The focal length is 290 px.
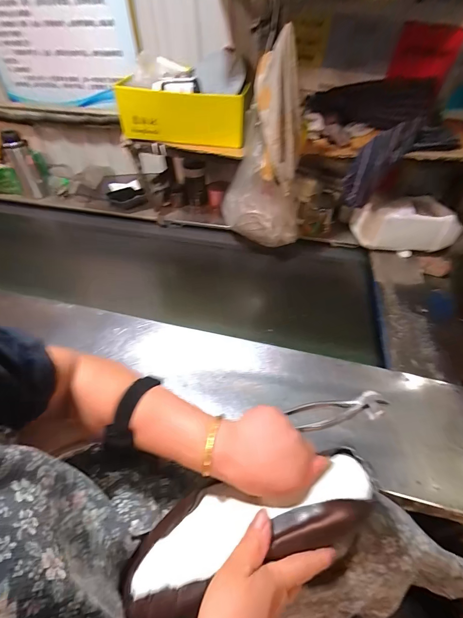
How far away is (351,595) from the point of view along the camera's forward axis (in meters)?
0.32

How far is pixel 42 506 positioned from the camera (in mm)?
219

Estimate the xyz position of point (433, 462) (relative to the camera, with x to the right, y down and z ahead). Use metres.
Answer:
(0.324, 0.246, 0.460)

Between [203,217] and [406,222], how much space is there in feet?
2.14

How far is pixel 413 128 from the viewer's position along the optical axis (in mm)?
735

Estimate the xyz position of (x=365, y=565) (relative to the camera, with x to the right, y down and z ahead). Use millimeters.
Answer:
(151, 288, 323)

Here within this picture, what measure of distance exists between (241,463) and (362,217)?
842 mm

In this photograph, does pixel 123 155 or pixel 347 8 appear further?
pixel 123 155

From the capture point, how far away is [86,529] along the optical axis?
0.26 metres

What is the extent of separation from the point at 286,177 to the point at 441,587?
0.77 meters

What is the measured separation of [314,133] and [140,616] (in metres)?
1.00

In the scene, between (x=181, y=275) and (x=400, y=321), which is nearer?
(x=400, y=321)

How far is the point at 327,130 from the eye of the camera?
0.79m

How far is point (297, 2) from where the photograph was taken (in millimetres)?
614

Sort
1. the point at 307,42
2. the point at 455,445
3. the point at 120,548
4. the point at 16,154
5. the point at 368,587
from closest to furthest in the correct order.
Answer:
the point at 120,548 → the point at 368,587 → the point at 455,445 → the point at 307,42 → the point at 16,154

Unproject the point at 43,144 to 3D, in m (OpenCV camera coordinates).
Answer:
(-0.768, -0.671, 1.171)

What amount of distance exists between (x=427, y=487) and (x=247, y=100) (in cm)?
89.7

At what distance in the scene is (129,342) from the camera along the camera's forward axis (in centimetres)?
62.9

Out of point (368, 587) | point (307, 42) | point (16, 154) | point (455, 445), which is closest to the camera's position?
point (368, 587)

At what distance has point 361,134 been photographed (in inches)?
32.03

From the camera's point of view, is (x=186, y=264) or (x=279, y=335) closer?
(x=279, y=335)

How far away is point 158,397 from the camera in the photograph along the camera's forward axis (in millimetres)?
331

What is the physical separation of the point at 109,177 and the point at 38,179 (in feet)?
0.92
